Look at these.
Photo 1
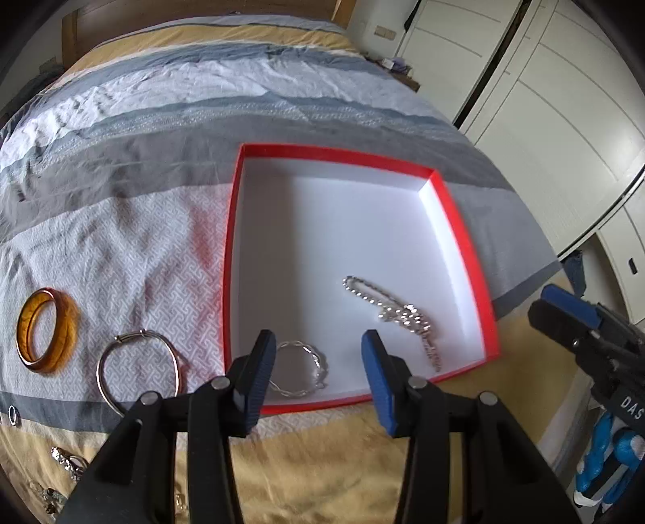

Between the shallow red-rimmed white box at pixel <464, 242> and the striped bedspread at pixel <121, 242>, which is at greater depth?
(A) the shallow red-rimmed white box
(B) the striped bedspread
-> A
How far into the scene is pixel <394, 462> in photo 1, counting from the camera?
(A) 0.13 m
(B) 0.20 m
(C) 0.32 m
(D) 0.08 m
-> A
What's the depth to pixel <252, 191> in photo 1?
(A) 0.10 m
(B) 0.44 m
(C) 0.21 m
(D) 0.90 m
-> C
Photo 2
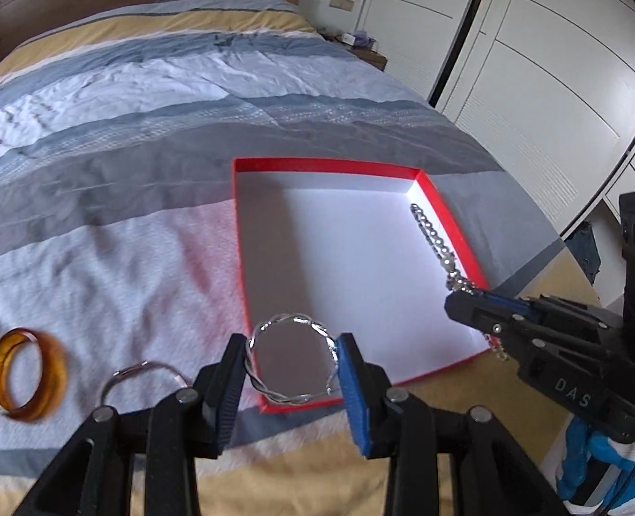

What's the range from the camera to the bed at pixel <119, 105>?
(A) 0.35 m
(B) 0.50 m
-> A
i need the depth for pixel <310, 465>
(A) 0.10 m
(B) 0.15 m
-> B
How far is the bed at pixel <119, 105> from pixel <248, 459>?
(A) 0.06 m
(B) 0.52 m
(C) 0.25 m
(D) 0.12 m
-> B
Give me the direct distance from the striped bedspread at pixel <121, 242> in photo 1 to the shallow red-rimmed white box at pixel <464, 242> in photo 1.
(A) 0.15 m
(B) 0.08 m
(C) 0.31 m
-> C
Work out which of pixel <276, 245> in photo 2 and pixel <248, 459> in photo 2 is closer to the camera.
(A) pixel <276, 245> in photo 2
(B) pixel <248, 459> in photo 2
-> B
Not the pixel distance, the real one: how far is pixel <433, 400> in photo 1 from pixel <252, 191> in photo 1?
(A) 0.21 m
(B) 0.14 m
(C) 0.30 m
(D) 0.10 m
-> A
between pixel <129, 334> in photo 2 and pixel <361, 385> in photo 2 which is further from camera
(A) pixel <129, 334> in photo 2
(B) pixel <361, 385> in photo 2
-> A
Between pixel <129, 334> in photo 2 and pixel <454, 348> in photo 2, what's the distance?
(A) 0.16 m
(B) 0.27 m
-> B
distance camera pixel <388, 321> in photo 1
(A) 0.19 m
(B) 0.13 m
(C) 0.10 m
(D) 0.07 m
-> A
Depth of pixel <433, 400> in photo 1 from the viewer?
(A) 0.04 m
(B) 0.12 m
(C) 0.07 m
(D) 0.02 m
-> C
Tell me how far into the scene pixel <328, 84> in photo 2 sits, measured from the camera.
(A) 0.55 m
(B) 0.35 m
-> A
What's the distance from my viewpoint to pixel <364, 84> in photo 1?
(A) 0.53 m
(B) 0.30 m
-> A
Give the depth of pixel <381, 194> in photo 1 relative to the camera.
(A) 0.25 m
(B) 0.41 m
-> A
